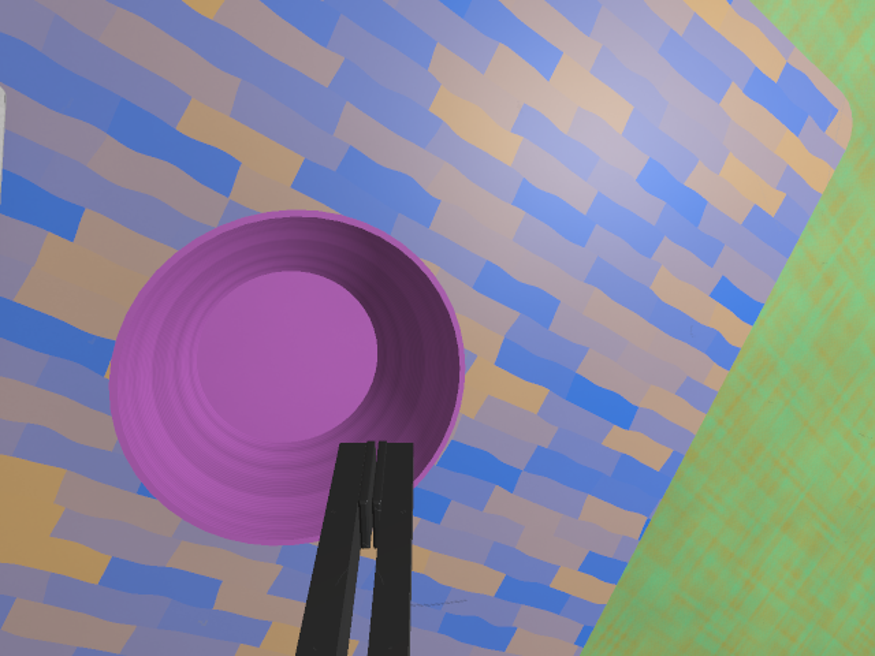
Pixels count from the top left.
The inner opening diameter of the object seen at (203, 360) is 0.087 m.
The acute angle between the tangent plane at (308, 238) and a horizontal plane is 59°.
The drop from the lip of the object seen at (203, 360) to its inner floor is 0.028 m.
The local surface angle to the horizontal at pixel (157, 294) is 64°.
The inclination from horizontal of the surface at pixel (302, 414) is 0°.
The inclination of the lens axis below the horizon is 67°.
